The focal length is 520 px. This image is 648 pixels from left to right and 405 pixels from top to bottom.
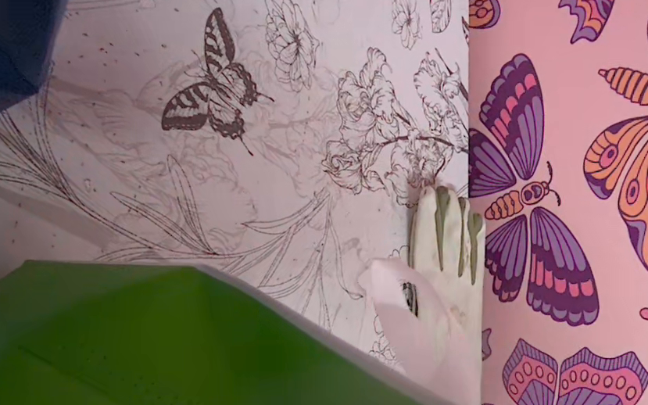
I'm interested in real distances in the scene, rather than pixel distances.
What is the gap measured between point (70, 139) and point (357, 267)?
0.762 feet

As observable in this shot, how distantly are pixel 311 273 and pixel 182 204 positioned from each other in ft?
0.374

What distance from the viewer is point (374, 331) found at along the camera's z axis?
0.483 meters

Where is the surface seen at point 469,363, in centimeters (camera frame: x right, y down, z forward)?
(16.4, 17.2, 57.1)

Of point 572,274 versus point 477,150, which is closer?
point 572,274

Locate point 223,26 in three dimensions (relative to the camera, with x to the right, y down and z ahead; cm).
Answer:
(-6.0, -10.7, 39.8)

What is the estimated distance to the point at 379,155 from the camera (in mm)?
508

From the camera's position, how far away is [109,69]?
340 mm

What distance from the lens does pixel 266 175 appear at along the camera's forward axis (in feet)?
1.345

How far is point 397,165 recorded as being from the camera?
52.8cm

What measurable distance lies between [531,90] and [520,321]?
0.272 m

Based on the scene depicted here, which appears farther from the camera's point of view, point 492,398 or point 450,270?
point 492,398

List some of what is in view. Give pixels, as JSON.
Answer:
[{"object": "takeout bag", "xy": [141, 391]}]

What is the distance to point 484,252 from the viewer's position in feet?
2.008

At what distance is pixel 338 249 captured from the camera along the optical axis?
45.7 cm

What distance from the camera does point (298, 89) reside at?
0.442 meters

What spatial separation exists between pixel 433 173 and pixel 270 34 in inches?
9.06

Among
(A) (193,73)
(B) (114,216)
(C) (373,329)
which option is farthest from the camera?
(C) (373,329)
